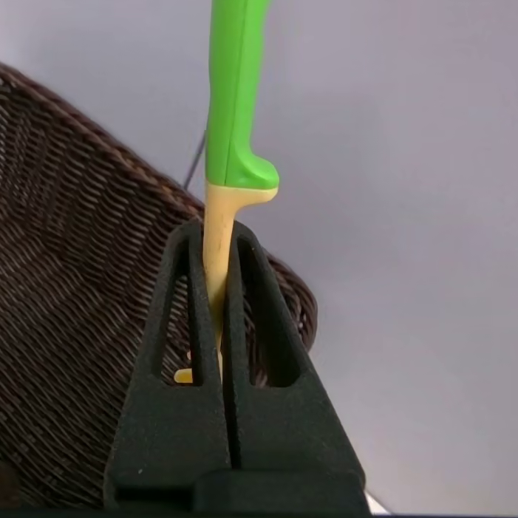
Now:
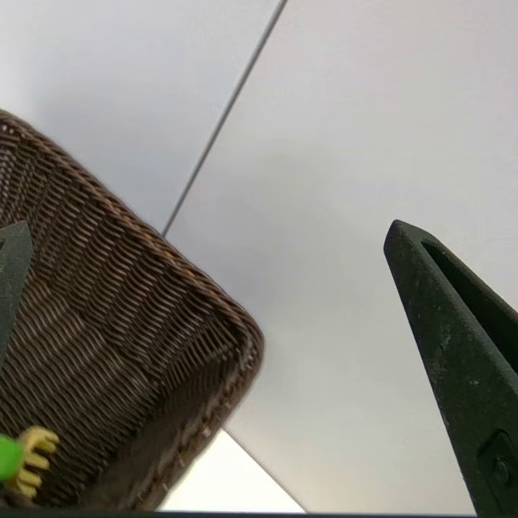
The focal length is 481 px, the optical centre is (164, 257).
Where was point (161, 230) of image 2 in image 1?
[182, 180]
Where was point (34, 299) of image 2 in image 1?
[43, 273]
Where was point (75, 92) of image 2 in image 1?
[67, 23]
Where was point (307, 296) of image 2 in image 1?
[369, 245]
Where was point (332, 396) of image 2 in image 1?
[404, 366]
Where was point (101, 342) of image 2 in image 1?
[123, 317]
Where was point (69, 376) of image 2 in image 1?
[89, 359]
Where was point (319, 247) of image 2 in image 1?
[384, 180]
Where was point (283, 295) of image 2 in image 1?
[337, 246]
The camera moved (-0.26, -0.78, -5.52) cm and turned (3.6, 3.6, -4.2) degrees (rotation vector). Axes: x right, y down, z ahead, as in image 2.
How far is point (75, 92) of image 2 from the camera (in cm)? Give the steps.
Match in image 1: (67, 23)
Lens distortion: small
Without the rotation = (67, 23) rotated by (-3.6, -3.6, 4.2) degrees = (55, 49)
Disparity in y = 49 - 92 = -43 px
Pixels from centre = 49 - 257 = -208 px
Depth = (focal length × move down - pixels from centre × move ahead) / disparity = (481 × (-0.78) - (-208) × (-5.52)) / (-43) = (-375.18 - 1148.16) / (-43) = -1523.34 / (-43) = 35.4 cm
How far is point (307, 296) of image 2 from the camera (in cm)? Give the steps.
Match in image 1: (369, 245)
Lens distortion: small
Without the rotation = (369, 245) rotated by (-3.6, -3.6, 4.2) degrees = (334, 289)
Disparity in x = 334 - 307 = 27 px
Pixels from centre = 334 - 164 = 170 px
Depth = (focal length × move right - pixels from centre × move ahead) / disparity = (481 × (-0.26) - 170 × (-5.52)) / 27 = (-125.06 - (-938.4)) / 27 = 813.34 / 27 = 30.1 cm
